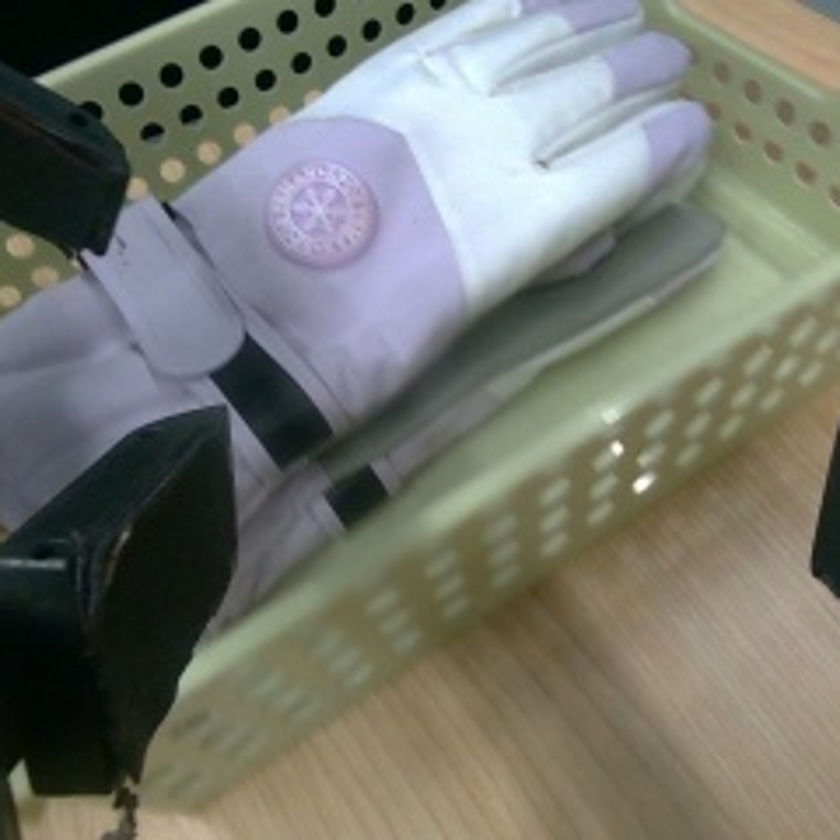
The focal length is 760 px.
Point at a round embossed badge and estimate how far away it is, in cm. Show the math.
Location: (320, 204)
Edge pixels: (267, 213), (376, 213)
Size in the image = 376 - 267 = 109 px
True size ~ 3.0 cm
Distance from the camera = focal length * true size / size in the image = 760 * 3.0 / 109 = 20.9 cm
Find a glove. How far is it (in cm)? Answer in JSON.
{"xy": [274, 295], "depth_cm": 20.1}
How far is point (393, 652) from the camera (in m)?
0.187
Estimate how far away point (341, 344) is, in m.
0.195
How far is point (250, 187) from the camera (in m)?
0.213
